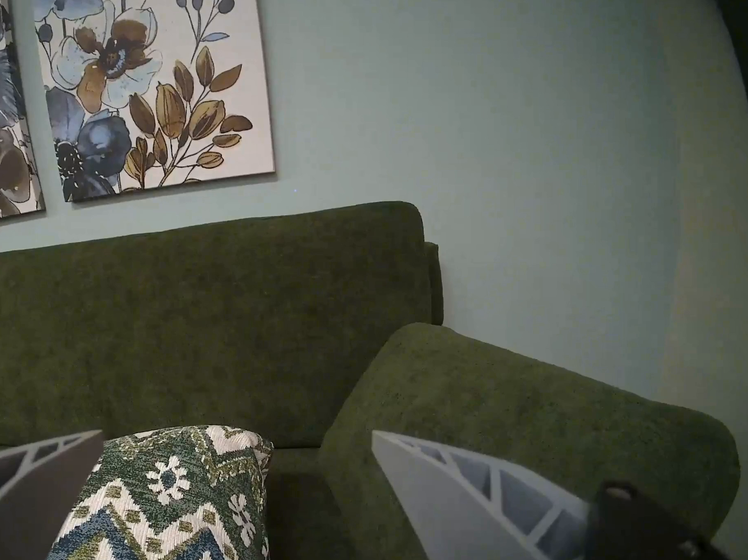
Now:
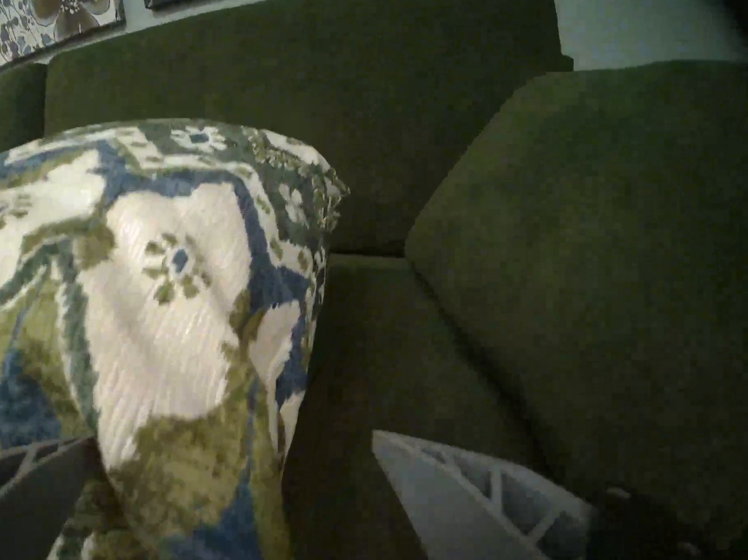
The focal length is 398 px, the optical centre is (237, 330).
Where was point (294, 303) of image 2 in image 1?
out of view
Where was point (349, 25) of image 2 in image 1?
[254, 266]
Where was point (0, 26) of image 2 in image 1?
out of view
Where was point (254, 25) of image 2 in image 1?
[173, 260]
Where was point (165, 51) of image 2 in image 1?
[94, 275]
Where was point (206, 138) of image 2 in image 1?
[171, 483]
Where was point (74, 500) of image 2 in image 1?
out of view
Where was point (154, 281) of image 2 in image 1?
out of view
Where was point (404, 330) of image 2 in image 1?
out of view
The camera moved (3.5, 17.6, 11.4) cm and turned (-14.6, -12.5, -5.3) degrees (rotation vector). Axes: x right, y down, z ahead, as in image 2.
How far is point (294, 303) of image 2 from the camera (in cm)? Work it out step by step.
Same point in image 1: out of view, so can't triangulate
Estimated depth ≈ 20.9 cm
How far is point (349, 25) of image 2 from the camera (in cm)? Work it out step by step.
Same point in image 1: (254, 266)
Lens distortion: too large to triangulate
Estimated depth ≈ 54.7 cm
